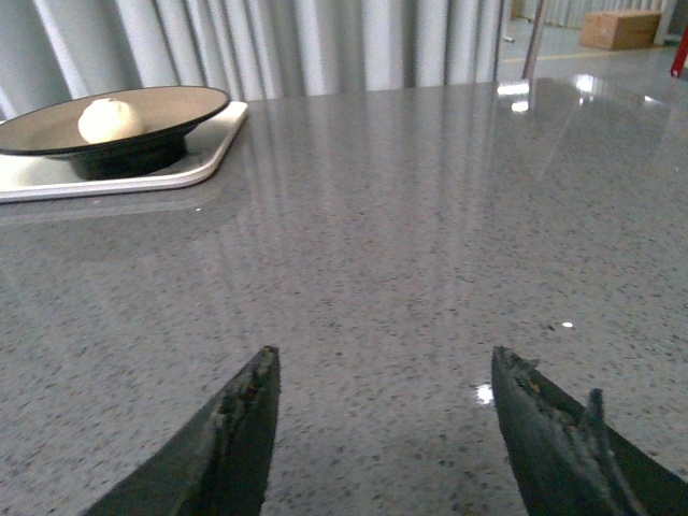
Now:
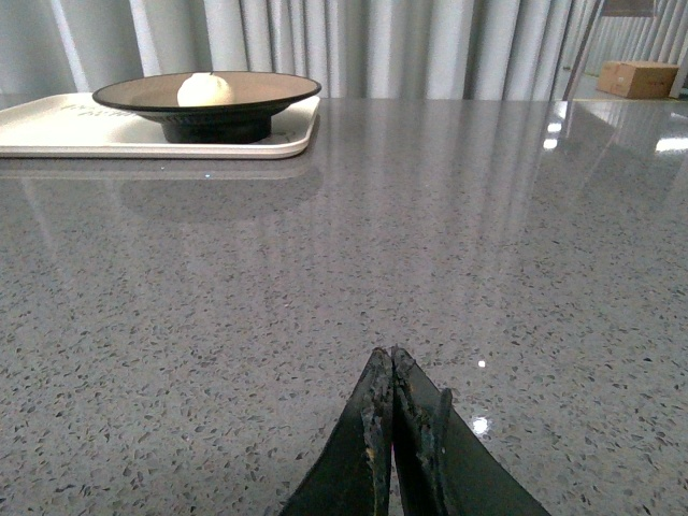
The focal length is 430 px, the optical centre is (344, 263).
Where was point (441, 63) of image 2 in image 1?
[376, 52]
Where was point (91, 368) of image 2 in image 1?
out of view
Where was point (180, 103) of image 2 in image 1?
[81, 136]
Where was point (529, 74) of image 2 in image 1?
[468, 55]
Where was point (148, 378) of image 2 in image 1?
out of view
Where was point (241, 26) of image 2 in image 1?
[162, 33]
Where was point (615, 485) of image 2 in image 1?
out of view
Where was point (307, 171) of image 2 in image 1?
[211, 200]
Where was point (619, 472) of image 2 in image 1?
out of view
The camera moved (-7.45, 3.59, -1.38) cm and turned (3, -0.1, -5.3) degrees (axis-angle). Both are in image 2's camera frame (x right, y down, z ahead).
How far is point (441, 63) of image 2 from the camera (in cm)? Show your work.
In image 1: (376, 52)
Lens distortion: small
Without the rotation = (376, 52) rotated by (-3, 0.1, 5.3) degrees = (394, 83)
Shift in x = 394 - 441 = -47 px
Pixels from centre = 394 - 344 = 50 px
Depth = (focal length * move right - pixels from centre * move ahead) / shift = (430 * (-7.45) - 50 * (-1.38)) / (-47) = (-3203.5 - (-69)) / (-47) = -3134.5 / (-47) = 66.7 cm
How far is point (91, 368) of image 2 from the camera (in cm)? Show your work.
In image 1: out of view, so can't triangulate
Estimated depth ≈ 16.7 cm
